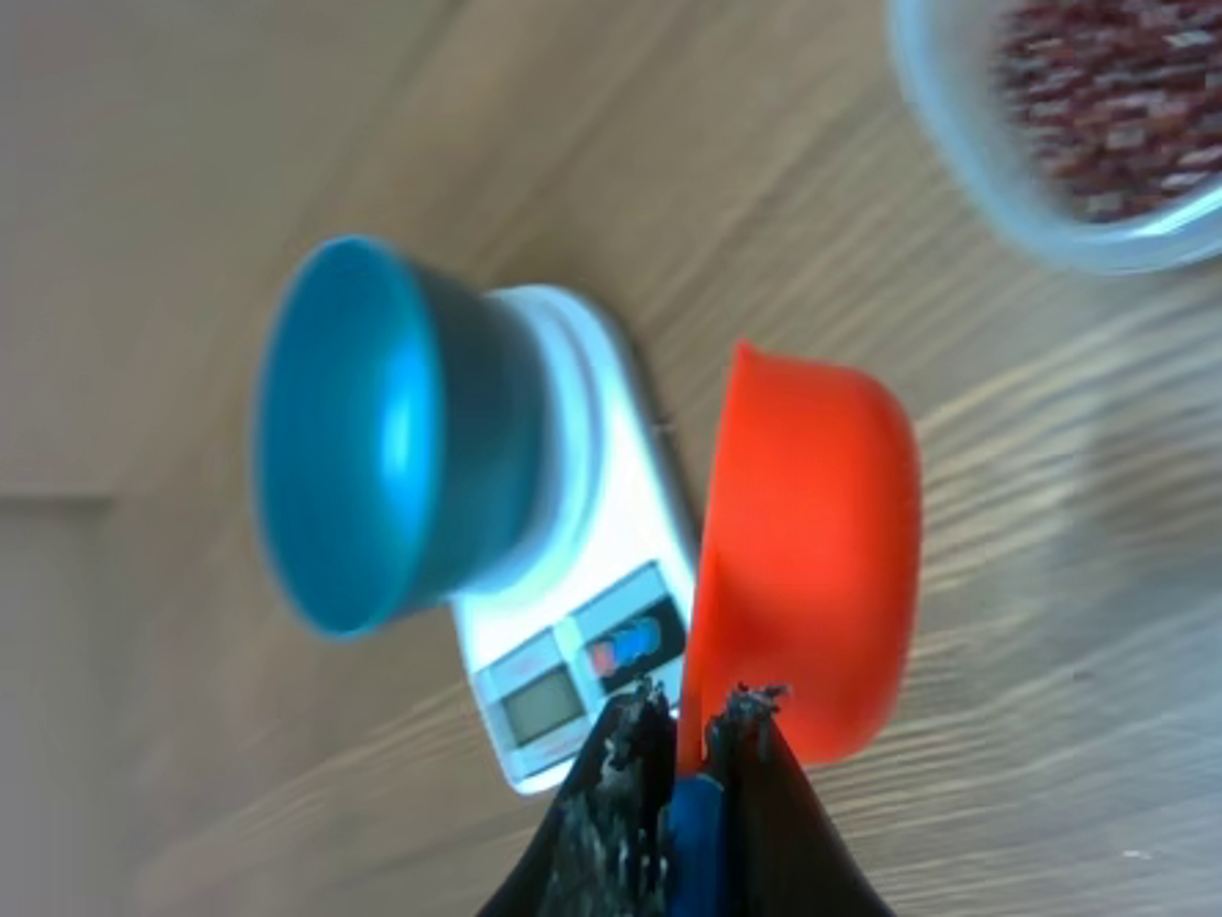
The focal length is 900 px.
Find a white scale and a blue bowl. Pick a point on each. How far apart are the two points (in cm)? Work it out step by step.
White scale: pixel (571, 615), depth ≈ 38.7 cm
Blue bowl: pixel (400, 397), depth ≈ 44.2 cm
Gap across the image ≈ 13.3 cm
Depth gap = 44.2 - 38.7 = 5.5 cm
Distance = sqrt(gap across the image^2 + depth gap^2) = sqrt(13.3^2 + 5.5^2) = 14.4 cm
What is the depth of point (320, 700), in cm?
59.3
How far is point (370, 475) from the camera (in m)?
0.442
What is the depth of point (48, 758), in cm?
87.5
